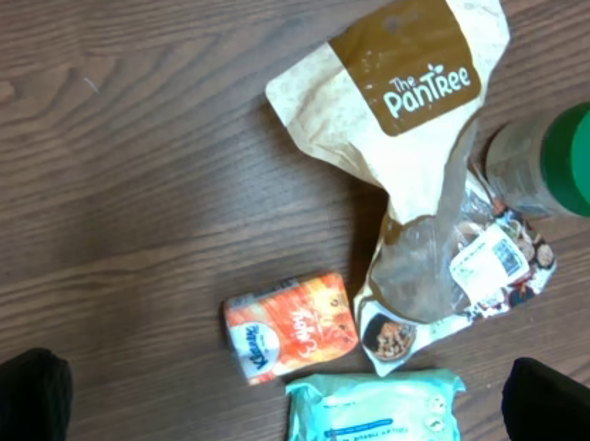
Question: If you index the photo as a matrix with rows counted from the top, does the orange packet at (289, 321) sit in an earlier row than the teal wipes pack?
Answer: yes

Question: If a loop walks image rows from top to bottom, which of the teal wipes pack or the orange packet at (289, 321) does it hit last?
Answer: the teal wipes pack

Question: Which sideways direction, right or left, would bring the gripper nearer to the teal wipes pack as the camera sees it?
Answer: right

